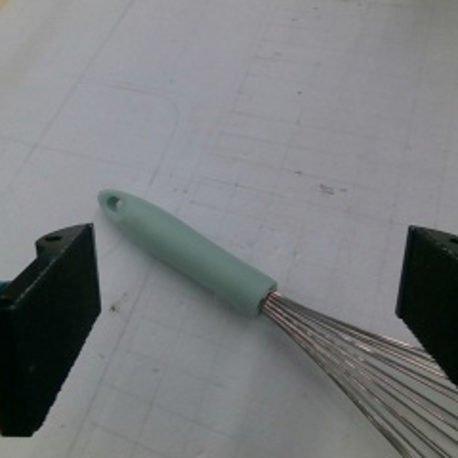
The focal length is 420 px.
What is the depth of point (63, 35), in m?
0.37
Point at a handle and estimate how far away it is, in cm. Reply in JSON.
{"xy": [186, 252], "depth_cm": 22.6}
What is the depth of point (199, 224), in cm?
25.7
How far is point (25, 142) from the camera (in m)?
0.31
